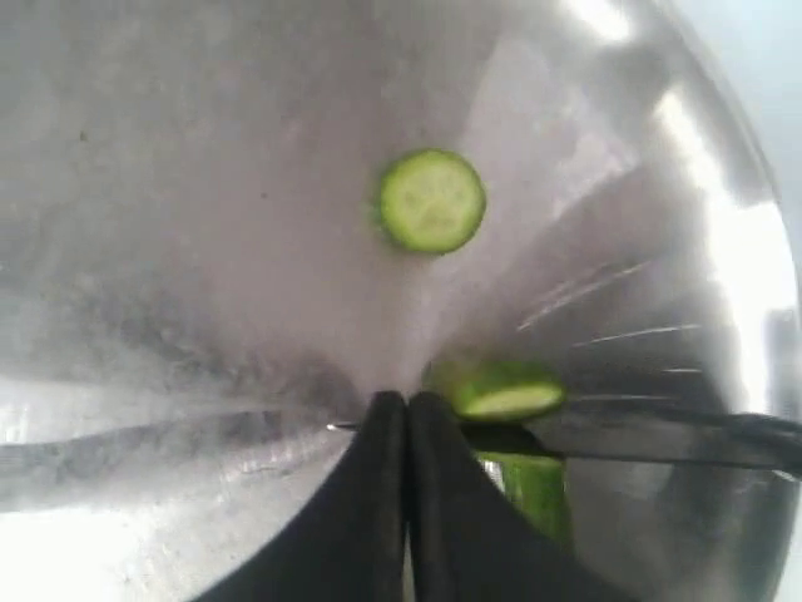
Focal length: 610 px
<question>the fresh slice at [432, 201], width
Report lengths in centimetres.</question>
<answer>2.7</answer>
